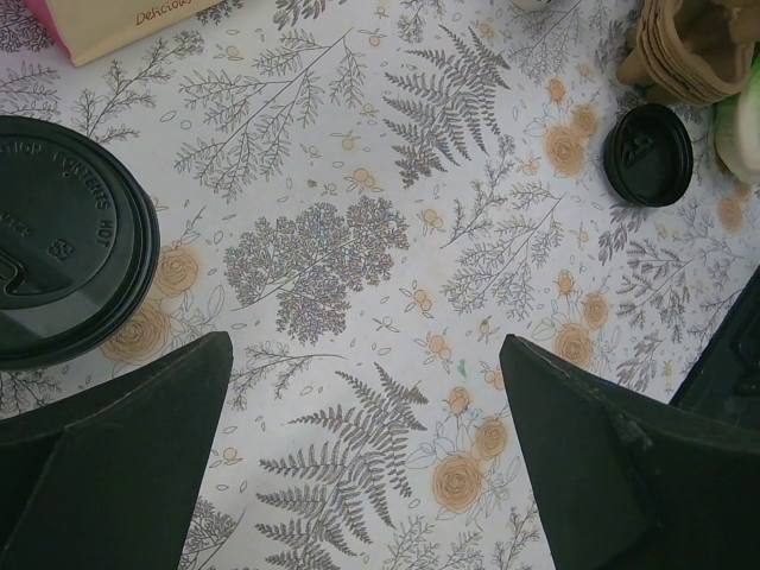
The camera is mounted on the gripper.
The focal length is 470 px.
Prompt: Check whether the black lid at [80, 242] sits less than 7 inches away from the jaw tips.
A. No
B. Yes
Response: B

